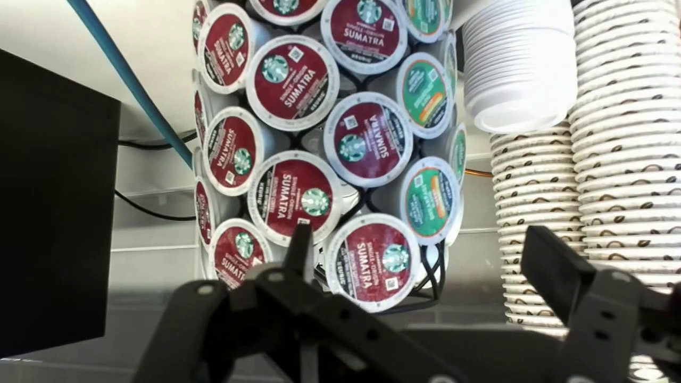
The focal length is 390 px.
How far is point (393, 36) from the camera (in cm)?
22.0
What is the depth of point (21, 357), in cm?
77.8
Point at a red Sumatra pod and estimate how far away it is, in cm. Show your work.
Location: (374, 263)
Endpoints: (332, 237), (415, 282)
Apparent size = √((415 - 332)² + (282 - 237)²) = 94 px
True size ≈ 4.9 cm
Depth = focal length · true size / apparent size = 390 · 4.9 / 94 = 20.3 cm
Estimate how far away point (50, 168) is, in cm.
46.8
